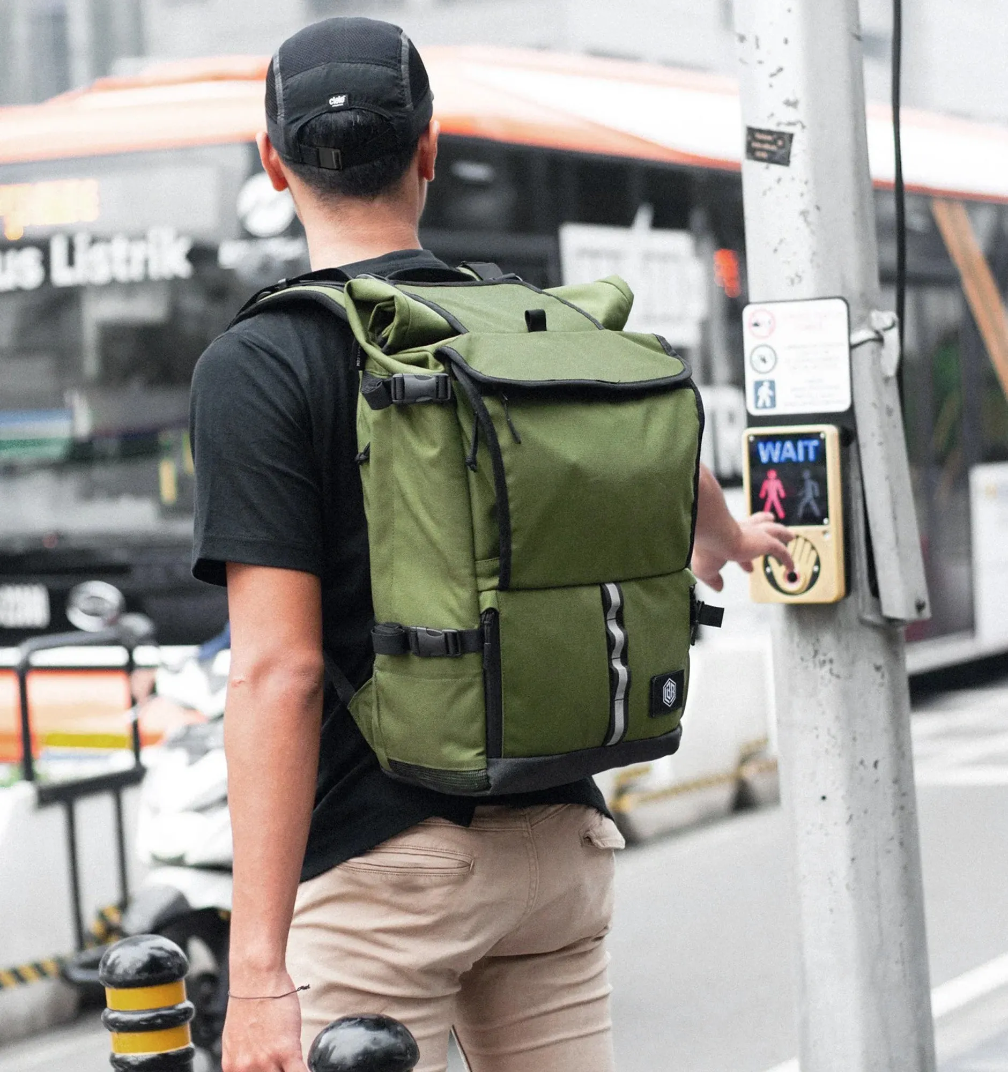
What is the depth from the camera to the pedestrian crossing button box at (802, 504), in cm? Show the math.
Edge pixels: (792, 425), (798, 603)
Actual size across the line of sight ≈ 31.7 cm
Size in the image = √((798 − 792)² + (603 − 425)²) = 178 px
Focal length ≈ 3360 px
Depth = focal length × actual size / size in the image = 3360 × 31.7 / 178 = 598.4 cm
